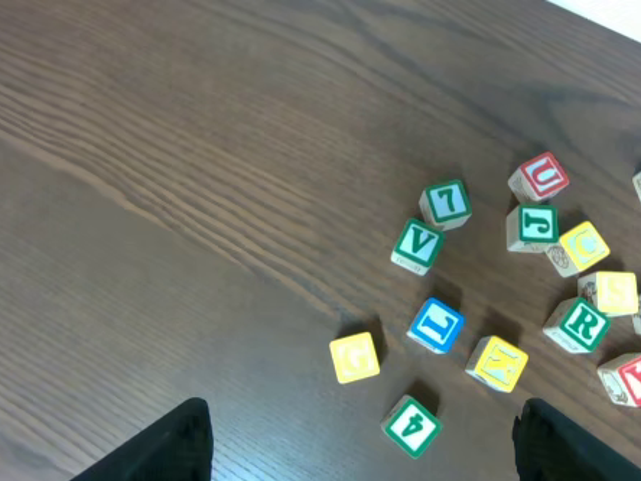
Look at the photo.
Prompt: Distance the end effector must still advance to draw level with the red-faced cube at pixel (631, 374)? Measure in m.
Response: 0.192 m

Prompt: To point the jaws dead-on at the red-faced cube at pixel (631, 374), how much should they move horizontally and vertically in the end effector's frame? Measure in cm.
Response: 19.4 cm to the right, 14.7 cm down

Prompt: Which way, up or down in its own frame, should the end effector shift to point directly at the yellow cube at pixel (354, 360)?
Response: down

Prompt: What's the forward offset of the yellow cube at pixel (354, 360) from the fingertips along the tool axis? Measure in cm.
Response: 19.5 cm

